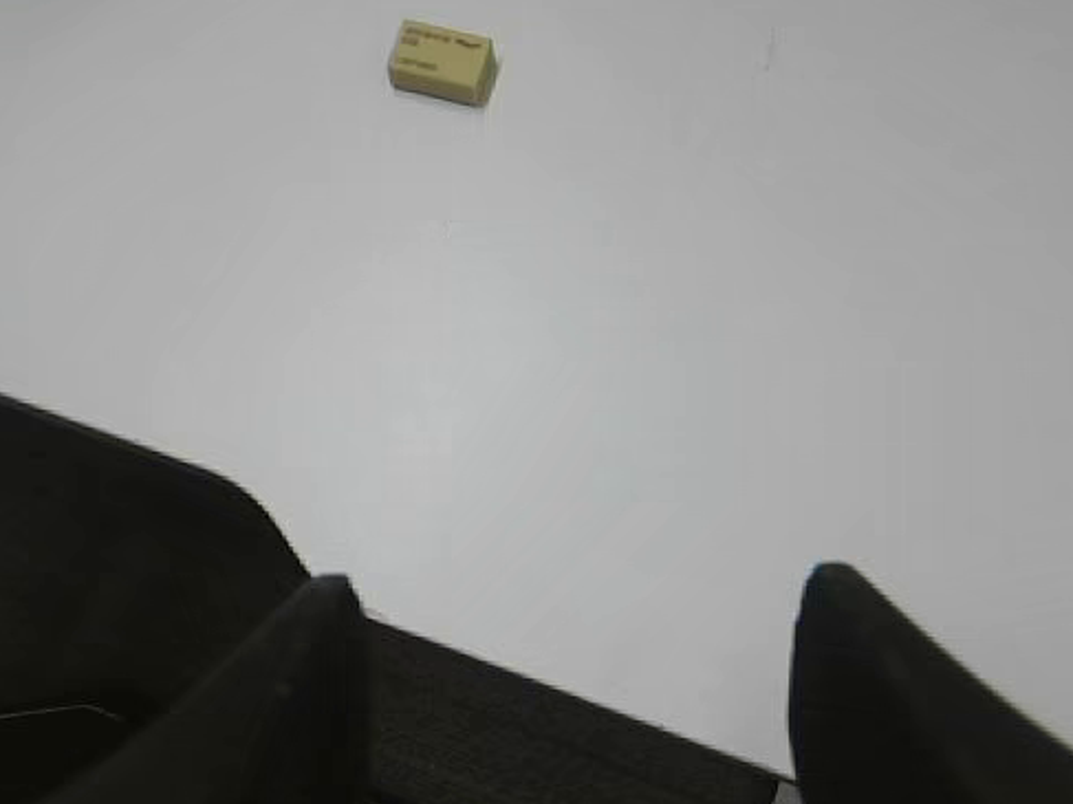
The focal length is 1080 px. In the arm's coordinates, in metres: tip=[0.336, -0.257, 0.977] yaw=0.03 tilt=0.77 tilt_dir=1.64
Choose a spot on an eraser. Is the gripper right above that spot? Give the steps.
Eraser: pixel (439, 60)
Going straight down, the gripper lands at: (606, 795)
Offset right in the picture ≈ -0.050 m
Offset up in the picture ≈ 0.222 m
Picture right, in the arm's axes = (cos(yaw), sin(yaw)) = (cos(0.03), sin(0.03)) = (1.000, 0.030)
Picture up, in the arm's axes = (-sin(yaw), cos(yaw)) = (-0.030, 1.000)
Move = offset right × picture right + offset up × picture up = -0.050 × (1.000, 0.030) + 0.222 × (-0.030, 1.000) = (-0.057, 0.221) m
Target = tip + move = (0.336, -0.257) + (-0.057, 0.221) = (0.279, -0.036) m
Distance to move = √((-0.057)² + 0.221²) = 0.228 m
Lined up (within 0.02 m)? 0.228 ≥ 0.02, so no
